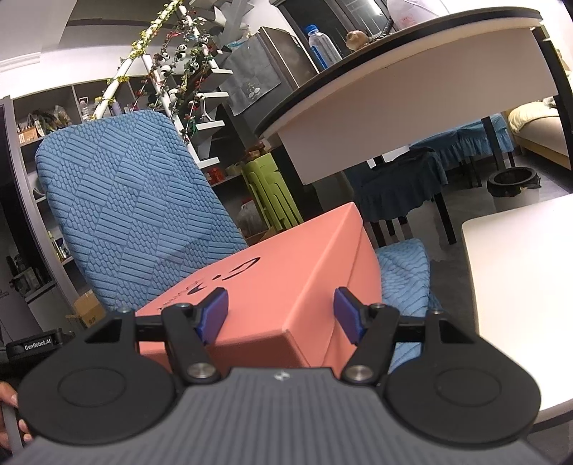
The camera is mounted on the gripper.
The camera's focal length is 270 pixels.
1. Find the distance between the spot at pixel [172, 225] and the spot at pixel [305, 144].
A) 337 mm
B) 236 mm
A
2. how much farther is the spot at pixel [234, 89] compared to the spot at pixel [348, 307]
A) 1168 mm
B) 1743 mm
B
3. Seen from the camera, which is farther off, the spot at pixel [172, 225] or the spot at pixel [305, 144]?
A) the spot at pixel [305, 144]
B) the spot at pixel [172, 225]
A
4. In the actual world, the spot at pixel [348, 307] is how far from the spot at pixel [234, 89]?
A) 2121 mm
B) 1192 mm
A
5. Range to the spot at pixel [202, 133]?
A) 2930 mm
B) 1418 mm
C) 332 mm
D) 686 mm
B
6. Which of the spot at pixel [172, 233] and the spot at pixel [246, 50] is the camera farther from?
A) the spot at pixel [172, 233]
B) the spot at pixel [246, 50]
B
